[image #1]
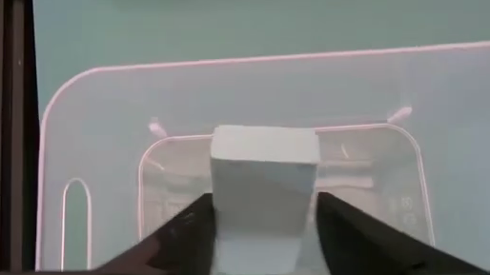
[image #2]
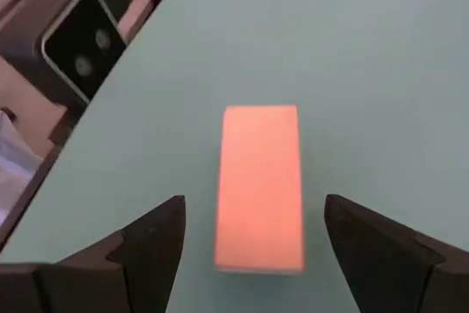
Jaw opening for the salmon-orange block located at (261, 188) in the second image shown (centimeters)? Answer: About 3.0 cm
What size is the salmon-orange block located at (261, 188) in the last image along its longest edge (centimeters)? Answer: About 6.5 cm
